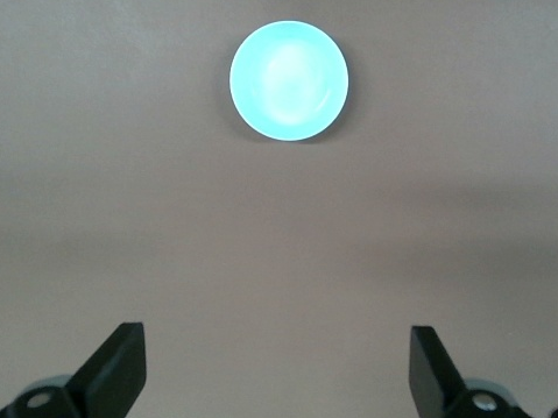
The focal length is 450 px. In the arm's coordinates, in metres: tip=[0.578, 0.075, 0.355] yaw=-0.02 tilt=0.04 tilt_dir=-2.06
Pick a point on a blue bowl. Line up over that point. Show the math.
Blue bowl: at (288, 82)
Where the gripper would land: (304, 177)
Gap right in the image ~ -0.015 m
Gap up in the image ~ 0.108 m
Image right, in the arm's axes = (cos(yaw), sin(yaw)) = (cos(-0.02), sin(-0.02)) = (1.000, -0.020)
Image up, in the arm's axes = (-sin(yaw), cos(yaw)) = (0.020, 1.000)
Move = gap right * image right + gap up * image up = -0.015 * (1.000, -0.020) + 0.108 * (0.020, 1.000) = (-0.013, 0.108) m
New position = tip + move = (0.578, 0.075) + (-0.013, 0.108) = (0.565, 0.183) m
Length of the move = sqrt((-0.013)**2 + 0.108**2) = 0.109 m
Already lined up (within 0.02 m)? 0.109 >= 0.02, so no
